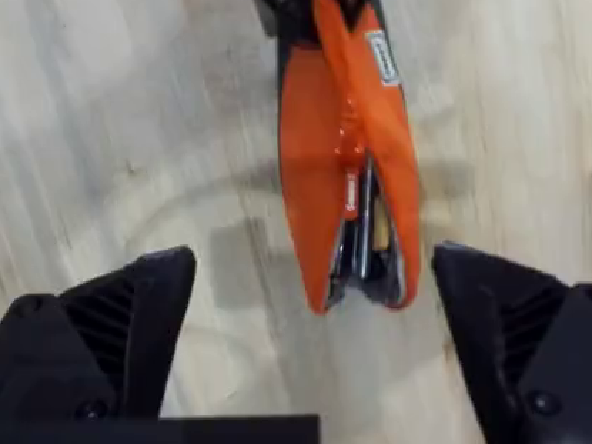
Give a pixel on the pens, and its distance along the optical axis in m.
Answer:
[365,247], 0.376 m

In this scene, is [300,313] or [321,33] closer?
[321,33]

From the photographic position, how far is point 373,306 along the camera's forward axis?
1.399 feet

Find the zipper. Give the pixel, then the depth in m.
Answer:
(347, 162), 0.311 m

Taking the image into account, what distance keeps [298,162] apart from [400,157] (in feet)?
0.213

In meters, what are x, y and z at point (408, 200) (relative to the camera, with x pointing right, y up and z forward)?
(0.070, 0.013, 0.324)

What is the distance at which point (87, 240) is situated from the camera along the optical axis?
1.365 feet

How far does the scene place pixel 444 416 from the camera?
0.443 m

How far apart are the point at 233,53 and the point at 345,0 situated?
11.7cm

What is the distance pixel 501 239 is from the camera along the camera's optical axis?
418 mm

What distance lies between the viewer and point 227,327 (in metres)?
0.429

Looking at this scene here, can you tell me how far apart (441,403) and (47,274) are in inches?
13.42

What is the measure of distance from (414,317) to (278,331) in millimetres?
112

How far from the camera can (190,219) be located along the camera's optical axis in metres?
0.414

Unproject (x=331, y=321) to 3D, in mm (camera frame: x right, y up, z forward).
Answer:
(29, -82, 428)

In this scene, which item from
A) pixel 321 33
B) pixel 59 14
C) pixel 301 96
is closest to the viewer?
pixel 321 33

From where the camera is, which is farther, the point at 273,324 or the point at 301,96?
the point at 273,324

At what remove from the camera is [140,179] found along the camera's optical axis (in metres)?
0.408

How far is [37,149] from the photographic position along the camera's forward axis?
15.91 inches
